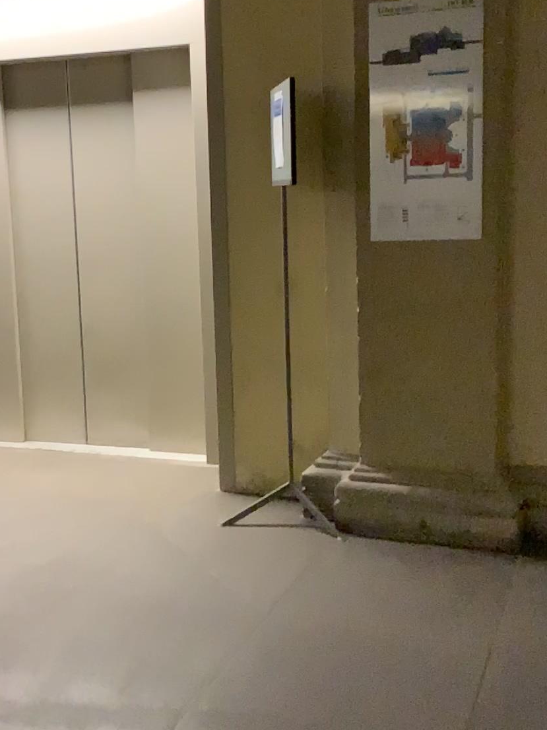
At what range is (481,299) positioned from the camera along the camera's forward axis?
4122mm

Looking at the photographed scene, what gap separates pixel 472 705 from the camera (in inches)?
114

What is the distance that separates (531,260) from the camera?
4.14 metres

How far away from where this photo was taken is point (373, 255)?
418cm

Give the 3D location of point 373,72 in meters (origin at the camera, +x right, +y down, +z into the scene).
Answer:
(0.38, -1.13, 4.03)

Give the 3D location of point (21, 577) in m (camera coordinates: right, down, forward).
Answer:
(-0.92, 0.78, 3.84)

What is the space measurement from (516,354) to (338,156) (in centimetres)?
106

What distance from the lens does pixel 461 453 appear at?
4.22 m

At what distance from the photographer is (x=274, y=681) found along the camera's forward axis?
3.05m

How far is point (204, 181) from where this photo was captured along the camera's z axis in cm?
470

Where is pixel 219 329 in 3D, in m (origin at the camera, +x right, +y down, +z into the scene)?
(-0.25, -0.16, 4.80)

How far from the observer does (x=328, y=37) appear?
4.40m

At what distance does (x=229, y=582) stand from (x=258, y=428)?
1.11 metres

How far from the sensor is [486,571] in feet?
12.7

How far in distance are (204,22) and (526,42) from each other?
1.44 metres
